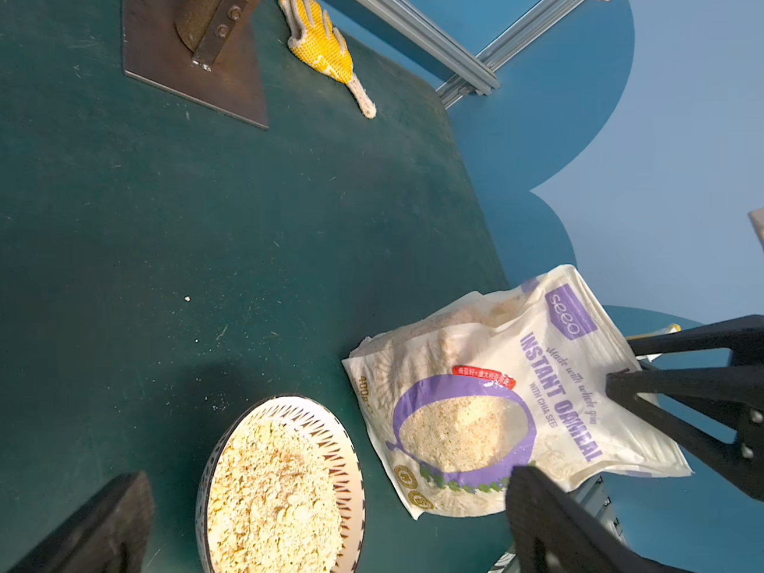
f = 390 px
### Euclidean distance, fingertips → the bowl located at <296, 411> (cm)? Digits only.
17.1

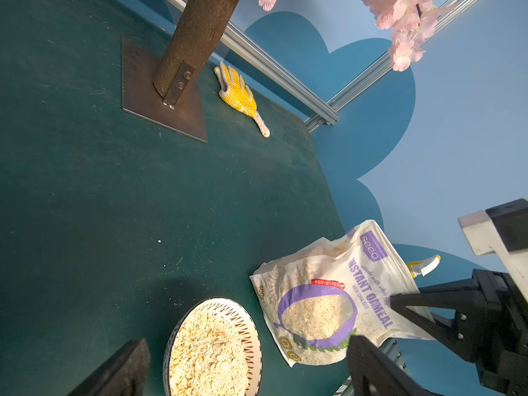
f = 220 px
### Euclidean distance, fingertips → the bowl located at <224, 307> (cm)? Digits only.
16.8

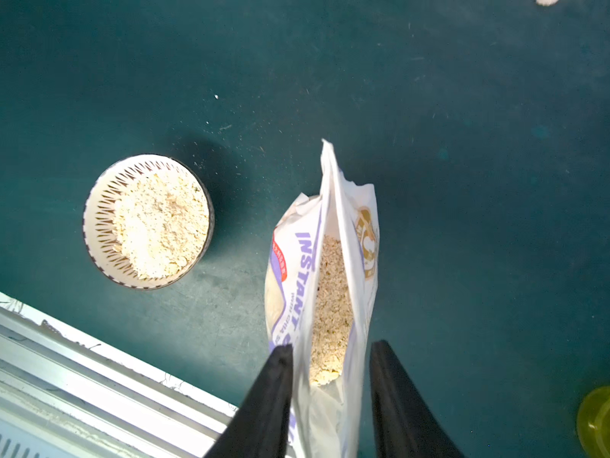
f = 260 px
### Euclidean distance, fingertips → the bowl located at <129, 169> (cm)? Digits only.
25.2

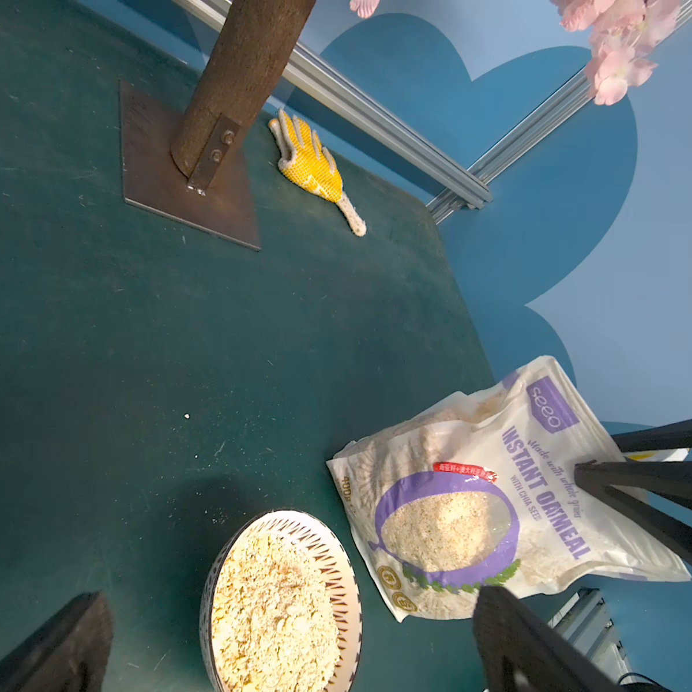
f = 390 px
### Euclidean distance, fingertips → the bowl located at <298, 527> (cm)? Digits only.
17.3

